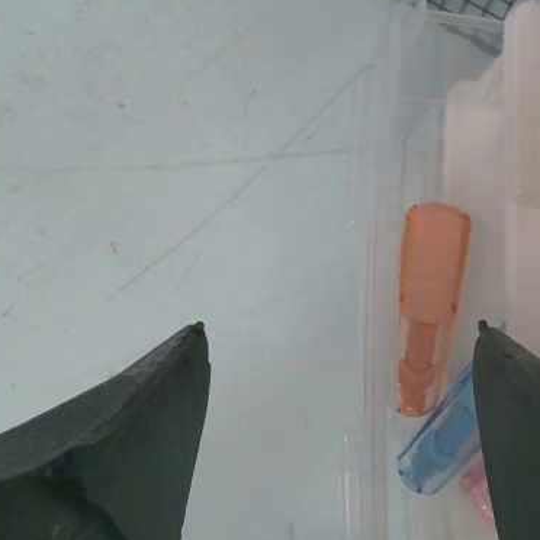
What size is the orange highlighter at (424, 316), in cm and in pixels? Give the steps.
Physical span ≈ 8.6 cm
Edges: (412, 415), (440, 203)
Span in pixels = √((440 − 412)² + (415 − 203)²) = 214 px
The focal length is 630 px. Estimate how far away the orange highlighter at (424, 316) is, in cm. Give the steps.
Distance = focal length × physical span / span in pixels = 630 × 8.6 / 214 = 25.3 cm
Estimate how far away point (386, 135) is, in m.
0.35
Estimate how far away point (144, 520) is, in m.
0.10
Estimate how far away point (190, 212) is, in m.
0.32
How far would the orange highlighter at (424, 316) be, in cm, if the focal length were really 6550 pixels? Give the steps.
Distance = focal length × physical span / span in pixels = 6550 × 8.6 / 214 = 263.2 cm
